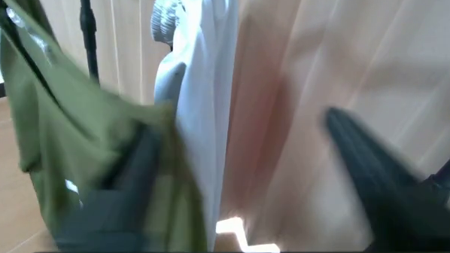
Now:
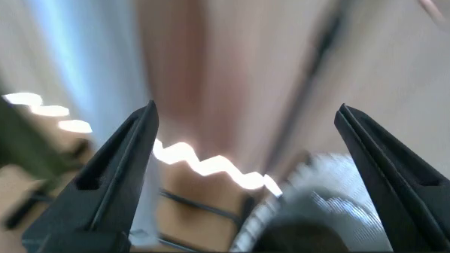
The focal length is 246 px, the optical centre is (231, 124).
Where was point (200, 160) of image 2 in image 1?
[249, 241]
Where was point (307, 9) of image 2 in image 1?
[389, 132]
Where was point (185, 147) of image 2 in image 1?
[234, 224]
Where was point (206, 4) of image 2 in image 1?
[285, 108]
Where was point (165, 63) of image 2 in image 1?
[235, 146]
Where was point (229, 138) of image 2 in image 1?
[281, 229]
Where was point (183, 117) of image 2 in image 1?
[240, 196]
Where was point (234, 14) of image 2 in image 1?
[311, 122]
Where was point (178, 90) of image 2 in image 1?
[241, 172]
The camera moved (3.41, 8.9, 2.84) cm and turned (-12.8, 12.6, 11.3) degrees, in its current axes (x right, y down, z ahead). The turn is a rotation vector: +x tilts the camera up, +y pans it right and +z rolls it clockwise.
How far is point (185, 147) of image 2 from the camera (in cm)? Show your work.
Same point in image 1: (234, 224)
Lens distortion: small
Corrected for the turn = (234, 224) rotated by (12.8, -12.6, -11.3) degrees = (194, 168)
Parallax in y = 168 − 147 = 21 px
Pixels from centre = 168 − 124 = 44 px
Depth = (focal length × move down − pixels from centre × move ahead) / parallax = (246 × 8.9 − 44 × 2.84) / 21 = (2189.4 − 124.96) / 21 = 2064.44 / 21 = 98.3 cm
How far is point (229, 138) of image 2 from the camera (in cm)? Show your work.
Same point in image 1: (281, 229)
Lens distortion: small
Corrected for the turn = (281, 229) rotated by (12.8, -12.6, -11.3) degrees = (238, 162)
Parallax in y = 162 − 138 = 24 px
Pixels from centre = 162 − 124 = 38 px
Depth = (focal length × move down − pixels from centre × move ahead) / parallax = (246 × 8.9 − 38 × 2.84) / 24 = (2189.4 − 107.92) / 24 = 2081.48 / 24 = 86.7 cm
